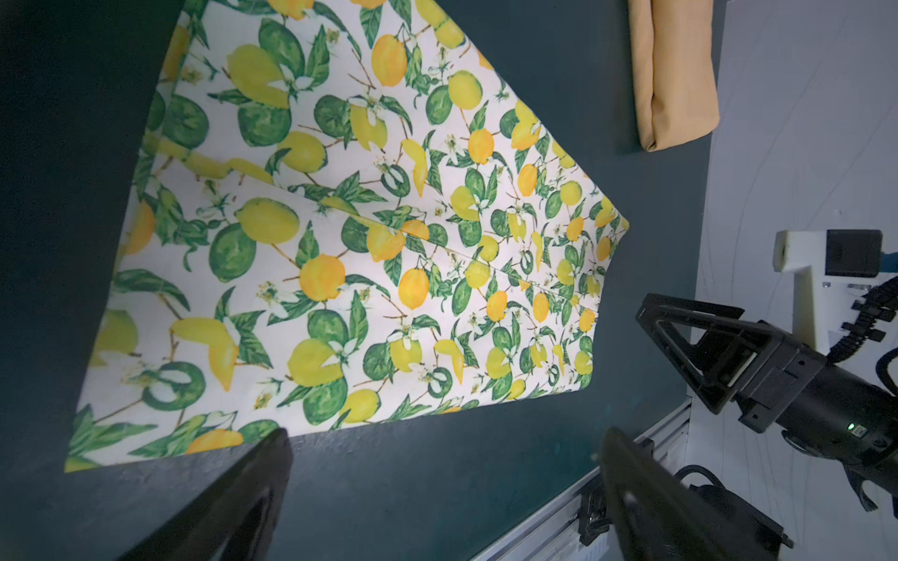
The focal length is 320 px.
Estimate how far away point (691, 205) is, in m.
0.51
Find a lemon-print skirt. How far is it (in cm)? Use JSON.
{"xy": [369, 234], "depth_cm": 18.2}
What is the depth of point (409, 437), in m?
0.21
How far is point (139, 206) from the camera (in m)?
0.12
